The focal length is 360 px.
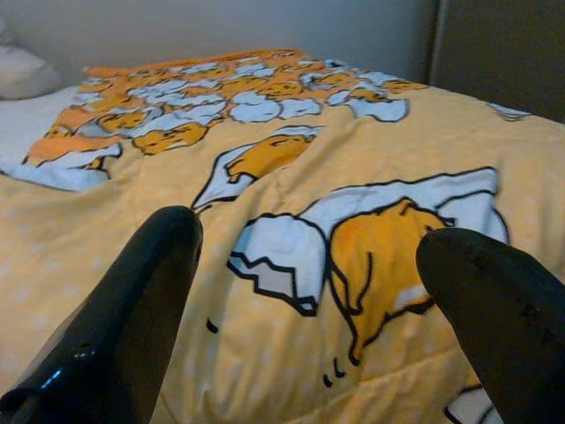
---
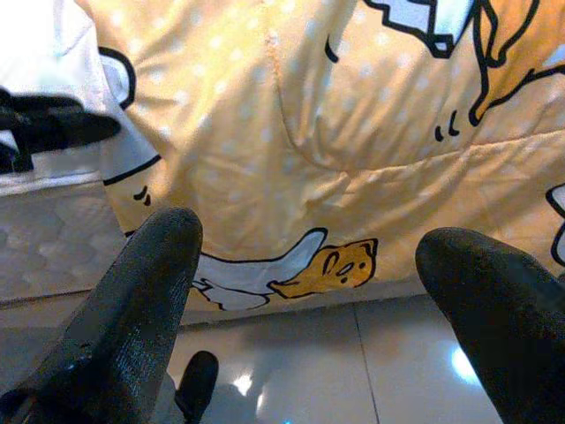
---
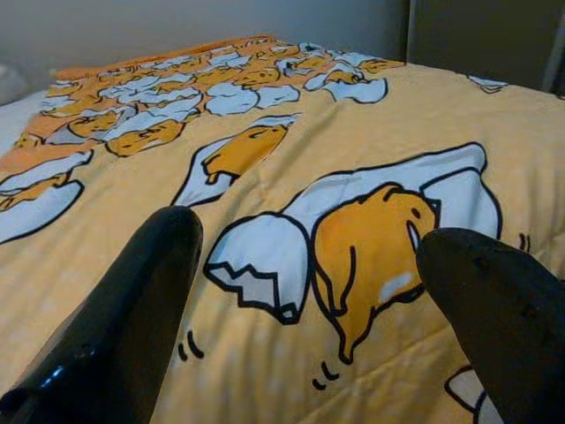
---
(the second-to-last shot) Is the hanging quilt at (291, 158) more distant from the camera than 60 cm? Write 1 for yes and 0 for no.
0
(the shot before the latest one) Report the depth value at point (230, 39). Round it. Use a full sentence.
The estimated depth of point (230, 39) from the camera is 25 cm.
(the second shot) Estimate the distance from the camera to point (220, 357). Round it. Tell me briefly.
The image puts point (220, 357) at a depth of 72 cm.
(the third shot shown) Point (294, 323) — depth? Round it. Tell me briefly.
The camera is separated from point (294, 323) by 29 cm.
